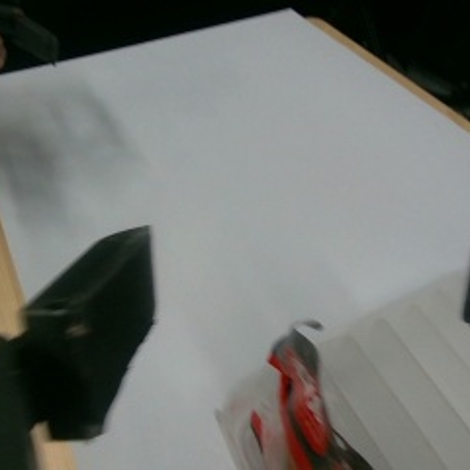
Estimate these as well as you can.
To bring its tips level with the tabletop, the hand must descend 8 inches.
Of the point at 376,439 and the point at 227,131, the point at 227,131 is lower.
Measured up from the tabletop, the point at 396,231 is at 0 inches.
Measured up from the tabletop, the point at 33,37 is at 5 inches.
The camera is 12 inches above the tabletop.
